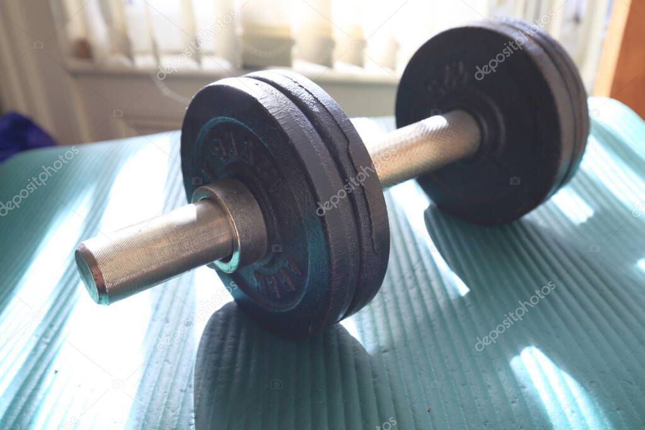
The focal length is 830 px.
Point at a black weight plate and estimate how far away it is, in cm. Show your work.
Position in the image: (282, 197)
Edges: (226, 79), (325, 326)
Size in the image = √((325 - 226)² + (326 - 79)²) = 266 px
True size ≈ 15.0 cm
Distance = focal length × true size / size in the image = 830 × 15.0 / 266 = 46.8 cm
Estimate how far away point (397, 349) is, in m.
0.52
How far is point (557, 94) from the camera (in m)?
0.55
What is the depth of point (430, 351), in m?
0.52
